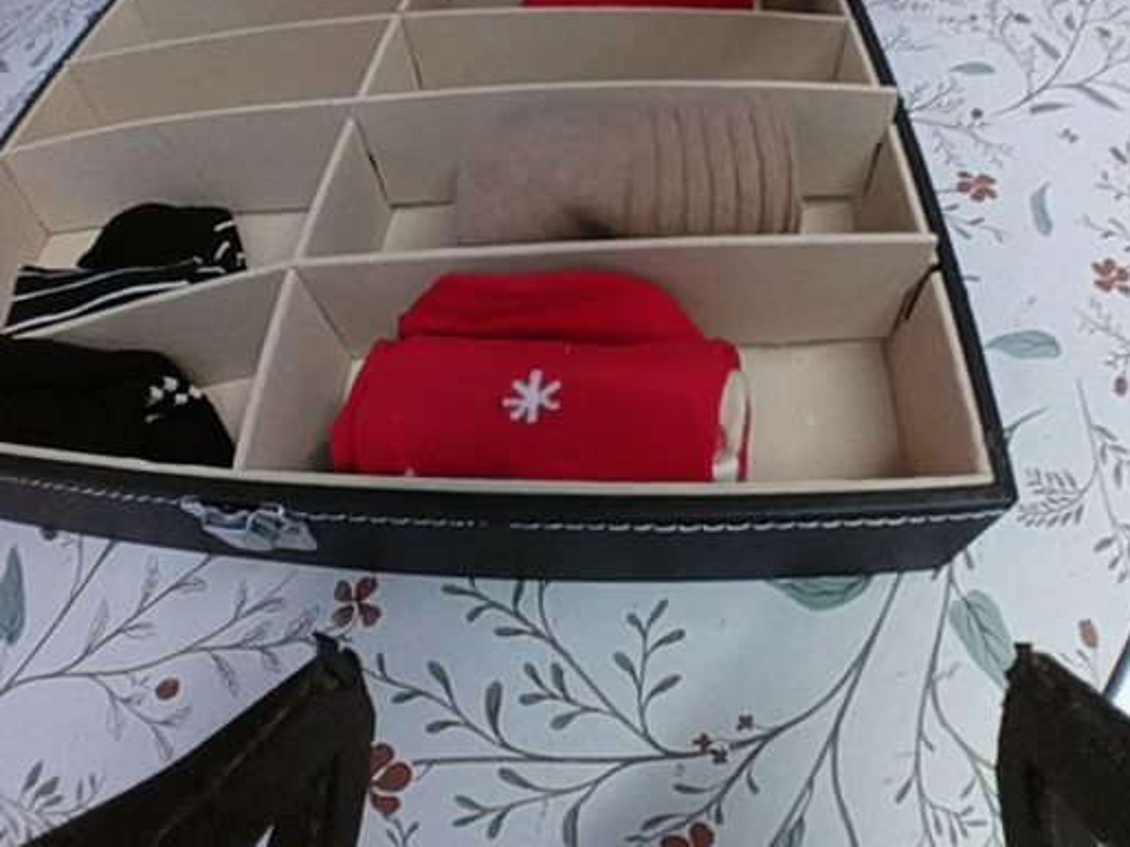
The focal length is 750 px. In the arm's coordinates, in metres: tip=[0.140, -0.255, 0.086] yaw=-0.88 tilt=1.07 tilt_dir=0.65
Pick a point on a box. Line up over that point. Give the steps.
Box: pixel (302, 49)
Spot straight below the gripper: (654, 742)
Offset right in the image ≈ -0.138 m
Offset up in the image ≈ 0.214 m
Image right, in the arm's axes = (cos(yaw), sin(yaw)) = (cos(-0.88), sin(-0.88)) = (0.637, -0.771)
Image up, in the arm's axes = (-sin(yaw), cos(yaw)) = (0.771, 0.637)
Move = offset right · image right + offset up · image up = -0.138 · (0.637, -0.771) + 0.214 · (0.771, 0.637) = (0.077, 0.243) m
Target = tip + move = (0.140, -0.255) + (0.077, 0.243) = (0.217, -0.012) m
Distance to move = √(0.077² + 0.243²) = 0.255 m
Already lined up (within 0.02 m)? 0.255 ≥ 0.02, so no
